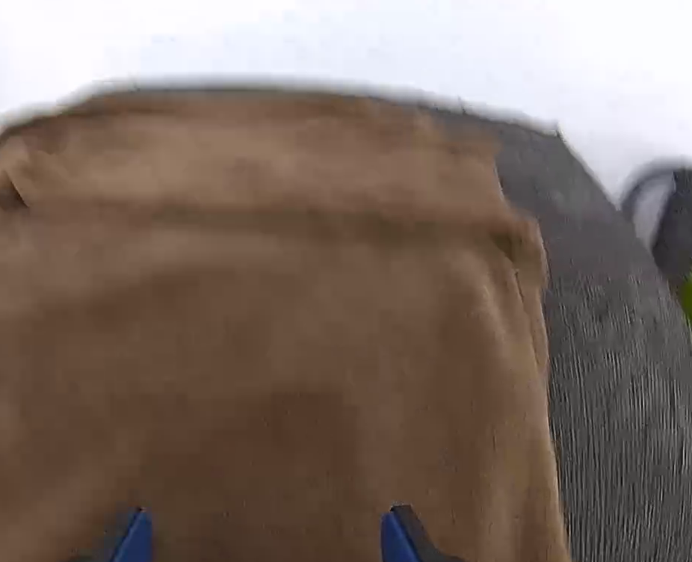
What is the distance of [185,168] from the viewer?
33.8cm

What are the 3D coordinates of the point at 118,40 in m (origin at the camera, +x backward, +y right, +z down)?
(-0.678, -0.371, -0.459)

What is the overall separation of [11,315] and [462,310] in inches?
9.22

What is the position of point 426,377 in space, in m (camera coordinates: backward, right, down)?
(-0.183, 0.033, 0.038)

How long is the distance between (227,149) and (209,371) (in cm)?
24.9

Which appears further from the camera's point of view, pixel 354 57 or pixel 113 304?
pixel 354 57

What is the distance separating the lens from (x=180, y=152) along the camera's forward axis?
367 mm

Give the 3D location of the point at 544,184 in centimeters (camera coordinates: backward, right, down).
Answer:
(-45.7, 21.3, -11.1)

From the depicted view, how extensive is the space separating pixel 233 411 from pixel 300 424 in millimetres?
26

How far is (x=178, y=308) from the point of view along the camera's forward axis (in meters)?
0.21

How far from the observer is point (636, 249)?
37.2cm

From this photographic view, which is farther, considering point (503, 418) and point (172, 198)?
point (172, 198)

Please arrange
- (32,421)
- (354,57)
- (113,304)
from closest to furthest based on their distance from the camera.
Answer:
(32,421)
(113,304)
(354,57)

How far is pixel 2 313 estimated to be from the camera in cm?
20.1

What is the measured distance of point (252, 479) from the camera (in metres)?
0.14

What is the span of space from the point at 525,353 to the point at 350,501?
0.11 metres

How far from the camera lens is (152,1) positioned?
24.90 inches

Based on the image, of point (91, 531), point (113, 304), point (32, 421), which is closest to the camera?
point (91, 531)

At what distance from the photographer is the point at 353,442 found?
0.15 metres

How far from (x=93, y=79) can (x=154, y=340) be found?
0.78 m

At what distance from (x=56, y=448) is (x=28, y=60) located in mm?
923

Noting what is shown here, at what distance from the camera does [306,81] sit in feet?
2.32

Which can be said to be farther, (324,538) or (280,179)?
(280,179)
